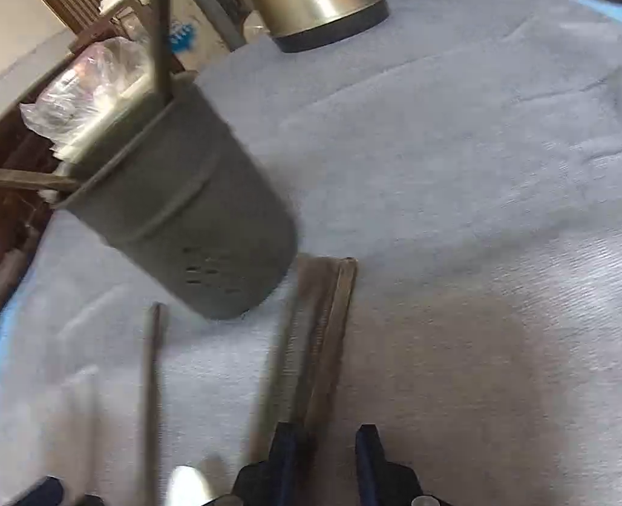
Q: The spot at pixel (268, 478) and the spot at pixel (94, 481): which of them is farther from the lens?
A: The spot at pixel (94, 481)
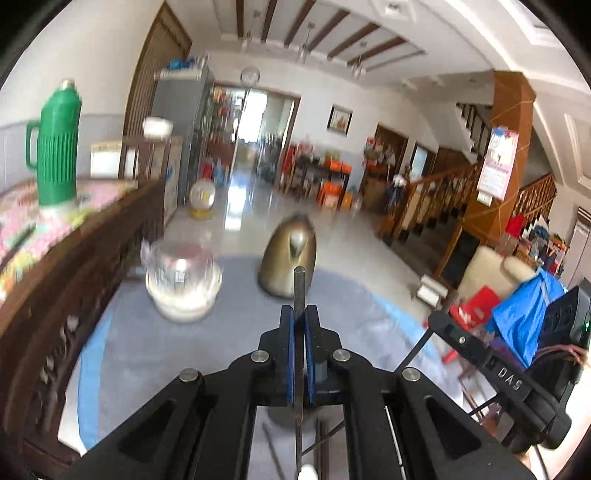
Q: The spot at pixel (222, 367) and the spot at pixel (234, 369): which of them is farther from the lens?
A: The spot at pixel (222, 367)
